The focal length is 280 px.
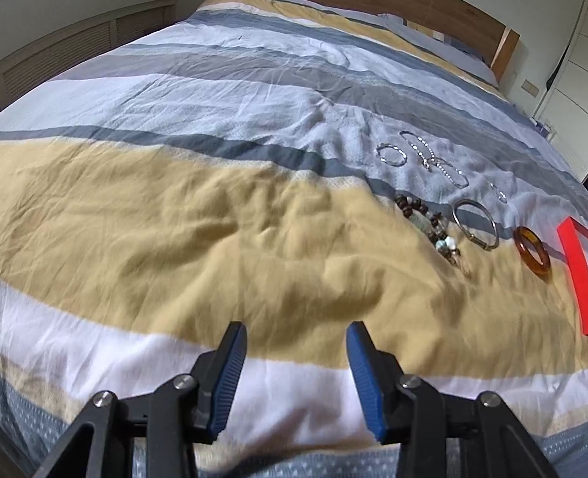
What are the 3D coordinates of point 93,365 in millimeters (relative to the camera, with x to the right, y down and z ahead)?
(-116, 71, 119)

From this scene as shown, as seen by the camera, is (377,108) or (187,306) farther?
(377,108)

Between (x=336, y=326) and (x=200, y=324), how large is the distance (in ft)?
0.28

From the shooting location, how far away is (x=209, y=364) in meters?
0.09

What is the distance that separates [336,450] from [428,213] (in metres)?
0.23

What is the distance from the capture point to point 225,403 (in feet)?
0.26

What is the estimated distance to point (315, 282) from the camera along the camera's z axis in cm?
18.4

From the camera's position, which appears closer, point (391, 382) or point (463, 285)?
point (391, 382)

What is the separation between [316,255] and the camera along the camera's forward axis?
203 mm

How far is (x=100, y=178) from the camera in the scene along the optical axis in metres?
0.21

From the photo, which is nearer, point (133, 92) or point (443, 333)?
point (443, 333)

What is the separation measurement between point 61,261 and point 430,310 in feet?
0.89

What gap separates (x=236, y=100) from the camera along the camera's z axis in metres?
0.33

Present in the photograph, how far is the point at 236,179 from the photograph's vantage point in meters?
0.24

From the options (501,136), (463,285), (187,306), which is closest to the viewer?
(187,306)

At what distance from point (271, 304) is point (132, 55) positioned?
64.4 centimetres

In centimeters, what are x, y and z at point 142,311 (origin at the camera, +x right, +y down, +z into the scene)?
(-9.3, 4.3, 15.0)

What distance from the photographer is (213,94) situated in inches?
13.29

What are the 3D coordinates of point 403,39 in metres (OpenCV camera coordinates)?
(0.552, -1.038, 1.101)

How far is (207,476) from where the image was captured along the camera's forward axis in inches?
3.96

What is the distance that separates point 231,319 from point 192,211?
93 mm

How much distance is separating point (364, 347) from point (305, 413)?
7.1cm

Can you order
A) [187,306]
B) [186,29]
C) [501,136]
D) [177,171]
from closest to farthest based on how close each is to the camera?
[187,306] → [177,171] → [501,136] → [186,29]
